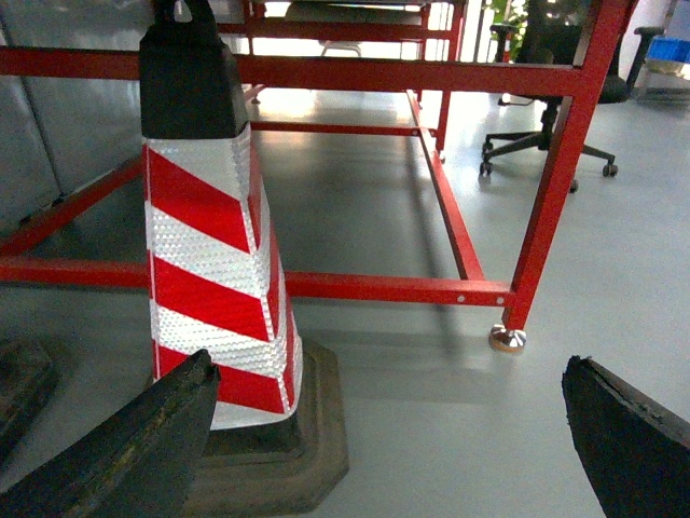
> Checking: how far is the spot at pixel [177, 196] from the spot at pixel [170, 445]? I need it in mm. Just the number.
461
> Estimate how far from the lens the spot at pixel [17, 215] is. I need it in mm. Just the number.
1205
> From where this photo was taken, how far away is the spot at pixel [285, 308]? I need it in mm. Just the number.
682
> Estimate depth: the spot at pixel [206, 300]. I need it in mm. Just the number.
552
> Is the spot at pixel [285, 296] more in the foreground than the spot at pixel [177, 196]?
Nope
